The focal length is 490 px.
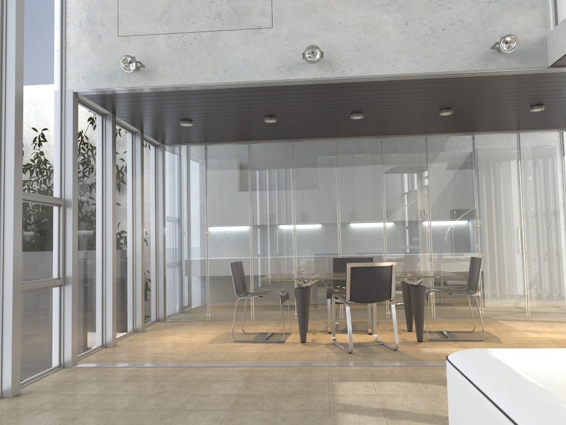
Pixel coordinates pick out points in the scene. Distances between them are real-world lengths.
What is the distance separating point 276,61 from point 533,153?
4.49 m

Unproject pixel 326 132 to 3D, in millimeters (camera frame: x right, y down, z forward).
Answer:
(625, -1136, 6974)

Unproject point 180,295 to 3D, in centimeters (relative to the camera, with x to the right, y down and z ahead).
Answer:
(-156, 126, 744)

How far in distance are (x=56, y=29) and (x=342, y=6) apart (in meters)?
2.80

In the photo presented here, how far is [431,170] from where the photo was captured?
23.9ft

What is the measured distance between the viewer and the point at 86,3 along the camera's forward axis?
4.90 meters

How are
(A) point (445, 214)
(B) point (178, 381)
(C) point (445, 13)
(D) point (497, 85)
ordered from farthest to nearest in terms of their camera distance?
(A) point (445, 214) > (D) point (497, 85) > (C) point (445, 13) > (B) point (178, 381)

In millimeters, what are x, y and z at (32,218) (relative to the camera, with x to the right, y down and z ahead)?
(-2205, 56, 4313)

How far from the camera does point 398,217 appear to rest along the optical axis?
7234 millimetres

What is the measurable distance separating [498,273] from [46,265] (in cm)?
590

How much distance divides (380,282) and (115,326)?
3073 millimetres

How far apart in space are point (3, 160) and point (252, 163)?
4.02 m

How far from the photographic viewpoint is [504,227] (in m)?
7.12

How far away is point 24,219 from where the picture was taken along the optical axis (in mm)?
4198

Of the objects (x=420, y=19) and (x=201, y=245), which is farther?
(x=201, y=245)

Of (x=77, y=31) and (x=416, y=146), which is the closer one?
(x=77, y=31)

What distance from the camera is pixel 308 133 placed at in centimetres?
698

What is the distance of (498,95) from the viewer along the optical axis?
5356mm

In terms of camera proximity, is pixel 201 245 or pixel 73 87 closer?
pixel 73 87

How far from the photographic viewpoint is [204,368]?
4.54 m

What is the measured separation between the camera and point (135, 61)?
4644 millimetres

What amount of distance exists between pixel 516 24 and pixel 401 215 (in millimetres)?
3255

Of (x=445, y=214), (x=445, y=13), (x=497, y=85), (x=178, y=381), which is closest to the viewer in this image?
(x=178, y=381)
